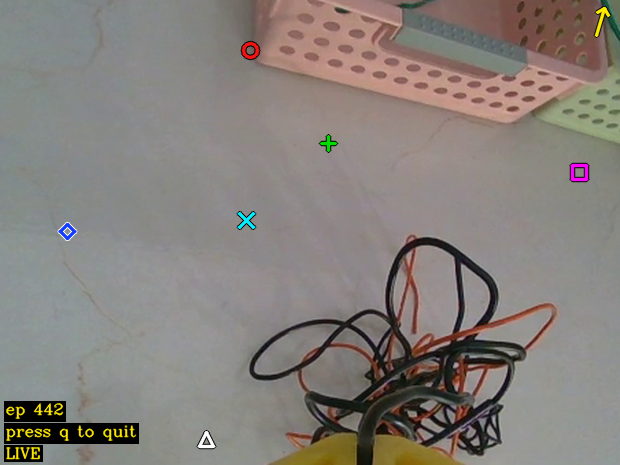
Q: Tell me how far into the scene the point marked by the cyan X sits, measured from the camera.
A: 11.8in.
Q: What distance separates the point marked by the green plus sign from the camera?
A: 13.1in.
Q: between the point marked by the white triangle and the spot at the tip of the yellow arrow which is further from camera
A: The spot at the tip of the yellow arrow.
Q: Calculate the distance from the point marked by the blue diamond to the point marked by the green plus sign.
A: 6.0in.
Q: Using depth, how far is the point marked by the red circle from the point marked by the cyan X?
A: 4.2in.
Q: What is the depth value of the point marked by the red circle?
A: 13.1in.
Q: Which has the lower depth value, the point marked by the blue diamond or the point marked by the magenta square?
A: The point marked by the blue diamond.
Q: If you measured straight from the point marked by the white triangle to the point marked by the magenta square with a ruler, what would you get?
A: 12.9in.
